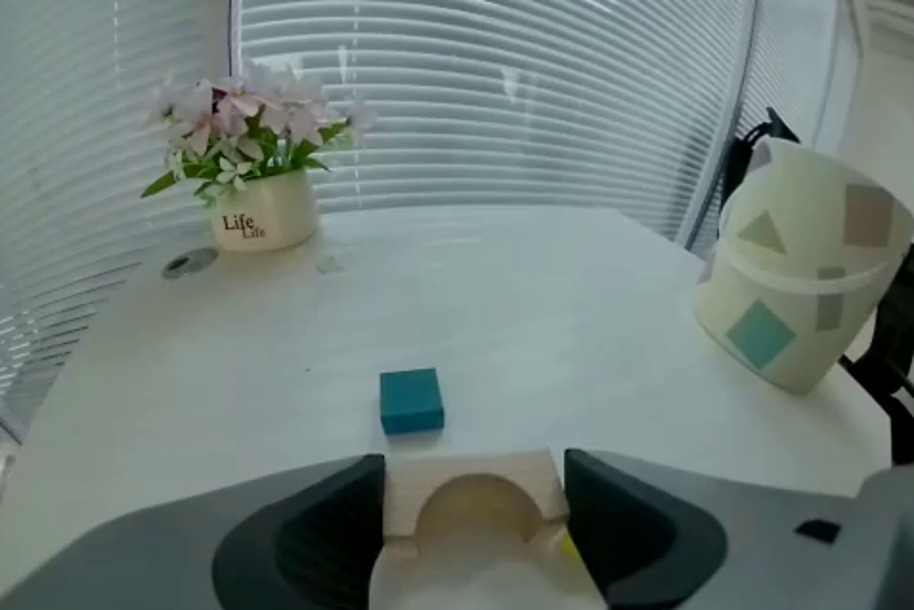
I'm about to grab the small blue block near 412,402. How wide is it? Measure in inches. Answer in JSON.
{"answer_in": 1.2}
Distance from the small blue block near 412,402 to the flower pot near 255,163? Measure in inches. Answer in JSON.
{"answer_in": 10.3}
